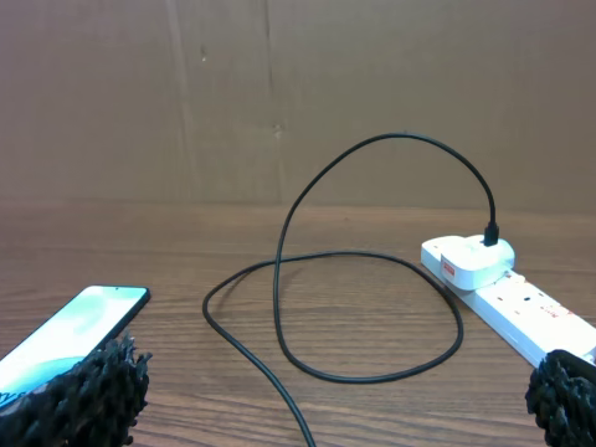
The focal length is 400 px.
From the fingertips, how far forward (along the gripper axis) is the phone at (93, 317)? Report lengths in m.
0.241 meters
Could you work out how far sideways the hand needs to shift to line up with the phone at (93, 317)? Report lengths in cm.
24.8 centimeters to the left
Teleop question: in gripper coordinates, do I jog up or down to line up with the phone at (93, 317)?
down
